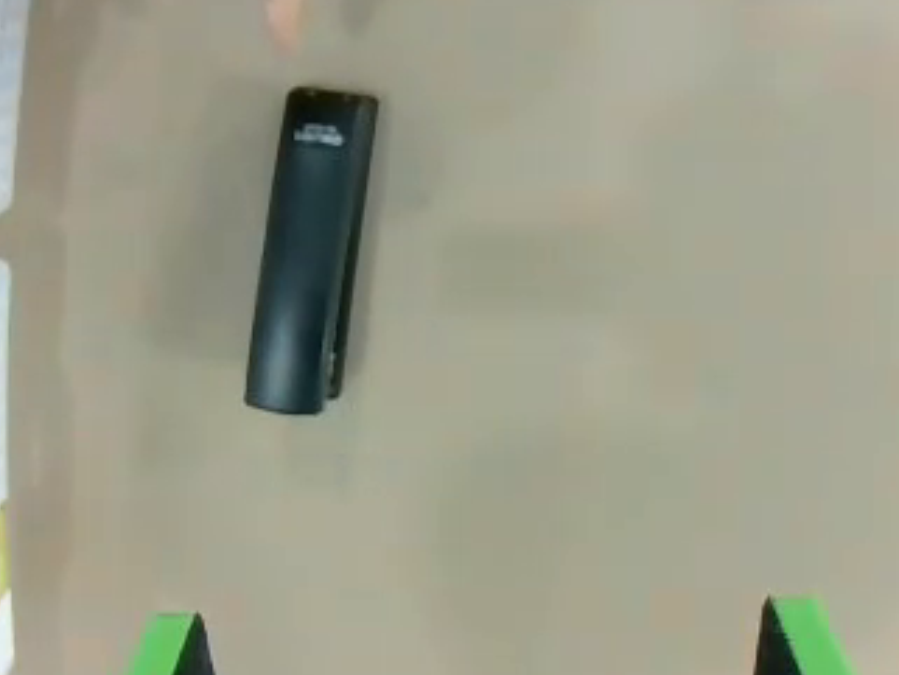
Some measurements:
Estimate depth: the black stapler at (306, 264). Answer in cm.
Estimated at 34.4 cm.
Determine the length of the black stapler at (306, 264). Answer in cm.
Probably 11.0 cm.
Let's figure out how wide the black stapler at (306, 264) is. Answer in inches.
roughly 1.2 in
